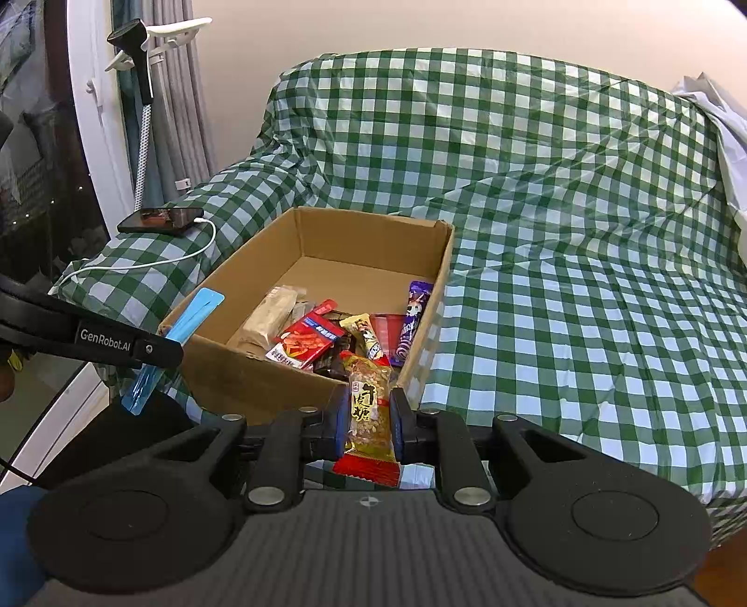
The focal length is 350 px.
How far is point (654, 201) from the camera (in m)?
0.616
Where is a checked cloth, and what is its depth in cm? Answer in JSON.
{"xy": [595, 298], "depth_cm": 56.2}
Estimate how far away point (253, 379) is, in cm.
33.2
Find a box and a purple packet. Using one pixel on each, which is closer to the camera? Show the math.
Box: pixel (359, 260), depth: about 62.0 cm
Purple packet: pixel (416, 292), depth: about 45.4 cm
Comparison: 45.4 < 62.0
Closer: purple packet
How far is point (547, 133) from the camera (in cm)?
65.5
